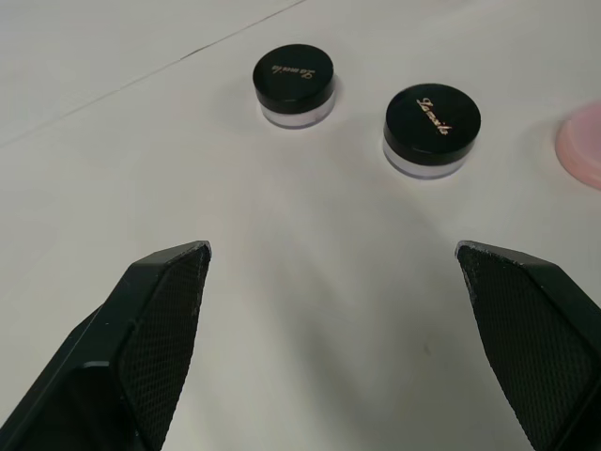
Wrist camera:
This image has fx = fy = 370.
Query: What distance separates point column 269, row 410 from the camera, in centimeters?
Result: Roughly 16.7 cm
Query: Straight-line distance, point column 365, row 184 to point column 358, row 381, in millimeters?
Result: Roughly 108 mm
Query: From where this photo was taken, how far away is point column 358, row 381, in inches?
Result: Roughly 6.6 in
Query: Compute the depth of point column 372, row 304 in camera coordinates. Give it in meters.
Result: Roughly 0.184 m
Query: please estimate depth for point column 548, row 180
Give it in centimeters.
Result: Roughly 20.4 cm
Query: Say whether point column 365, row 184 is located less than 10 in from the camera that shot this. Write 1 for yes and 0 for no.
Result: 1
